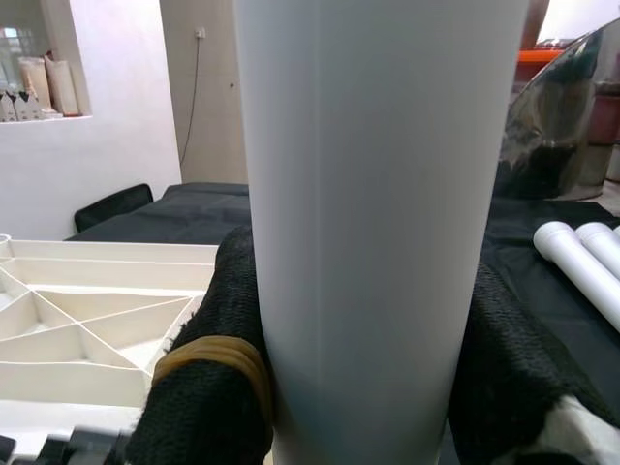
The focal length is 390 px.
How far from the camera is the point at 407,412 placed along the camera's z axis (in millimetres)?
61

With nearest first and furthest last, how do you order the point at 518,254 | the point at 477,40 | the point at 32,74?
the point at 477,40 → the point at 518,254 → the point at 32,74

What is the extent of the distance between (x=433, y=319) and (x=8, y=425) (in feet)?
1.05

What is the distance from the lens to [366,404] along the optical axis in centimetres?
5.8

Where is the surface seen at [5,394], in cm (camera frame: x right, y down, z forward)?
(-22.0, 11.9, 28.1)

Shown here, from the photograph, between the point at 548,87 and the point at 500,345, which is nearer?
the point at 500,345

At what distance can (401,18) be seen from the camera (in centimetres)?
4.8

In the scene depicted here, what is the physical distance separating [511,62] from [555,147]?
833mm

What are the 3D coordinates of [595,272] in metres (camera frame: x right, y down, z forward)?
(0.312, 0.049, 0.429)

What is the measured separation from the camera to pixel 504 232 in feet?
2.14

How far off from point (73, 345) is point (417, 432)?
0.34m

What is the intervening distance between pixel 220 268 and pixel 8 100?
1.23 meters

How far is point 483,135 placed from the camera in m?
0.06

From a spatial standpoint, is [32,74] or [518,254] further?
[32,74]

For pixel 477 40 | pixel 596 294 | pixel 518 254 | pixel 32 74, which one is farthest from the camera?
pixel 32 74

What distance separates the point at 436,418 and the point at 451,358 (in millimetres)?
12

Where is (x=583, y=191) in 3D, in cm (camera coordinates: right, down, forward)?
(54.0, -7.4, 77.3)

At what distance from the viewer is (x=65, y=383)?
0.28 m

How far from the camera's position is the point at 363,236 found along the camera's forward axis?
0.05 m

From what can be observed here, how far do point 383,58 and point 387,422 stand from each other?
5.3 cm

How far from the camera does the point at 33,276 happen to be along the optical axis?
1.436 ft

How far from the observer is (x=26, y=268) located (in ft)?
1.44

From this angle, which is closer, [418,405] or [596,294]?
[418,405]
